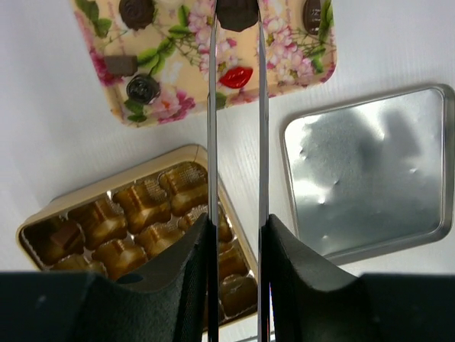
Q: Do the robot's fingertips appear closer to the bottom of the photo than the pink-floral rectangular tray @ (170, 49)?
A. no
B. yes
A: B
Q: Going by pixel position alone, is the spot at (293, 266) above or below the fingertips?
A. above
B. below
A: B
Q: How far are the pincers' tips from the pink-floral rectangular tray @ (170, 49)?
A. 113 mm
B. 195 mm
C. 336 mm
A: B
